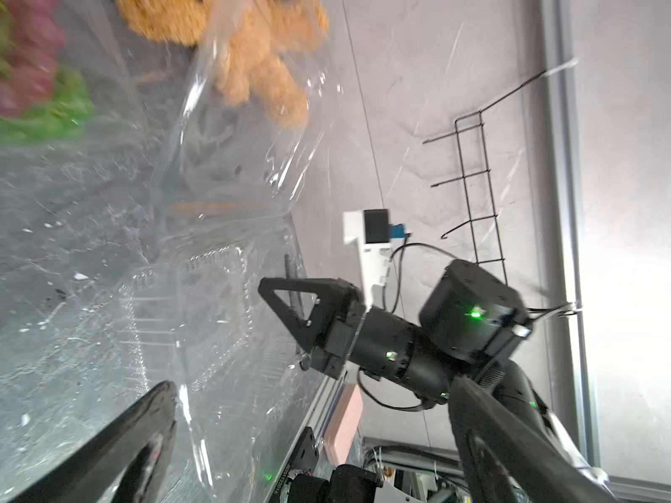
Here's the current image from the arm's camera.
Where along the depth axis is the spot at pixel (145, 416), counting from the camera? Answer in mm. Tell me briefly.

The estimated depth of the spot at pixel (145, 416) from the camera is 76 mm.

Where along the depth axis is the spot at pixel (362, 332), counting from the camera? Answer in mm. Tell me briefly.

The estimated depth of the spot at pixel (362, 332) from the camera is 256 mm.

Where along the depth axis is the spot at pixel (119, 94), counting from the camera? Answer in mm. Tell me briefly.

The estimated depth of the spot at pixel (119, 94) from the camera is 273 mm.

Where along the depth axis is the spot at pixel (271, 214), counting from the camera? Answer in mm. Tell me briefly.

The estimated depth of the spot at pixel (271, 214) from the camera is 508 mm.

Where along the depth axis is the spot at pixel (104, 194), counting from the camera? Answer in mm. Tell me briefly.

The estimated depth of the spot at pixel (104, 194) from the camera is 252 mm.

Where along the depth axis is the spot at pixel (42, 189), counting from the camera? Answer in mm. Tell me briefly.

The estimated depth of the spot at pixel (42, 189) from the camera is 210 mm.

